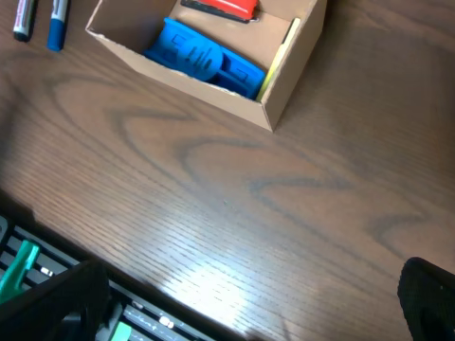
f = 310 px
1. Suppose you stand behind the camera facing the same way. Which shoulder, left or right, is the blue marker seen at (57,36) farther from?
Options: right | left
right
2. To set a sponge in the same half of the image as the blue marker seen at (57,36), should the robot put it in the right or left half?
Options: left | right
left
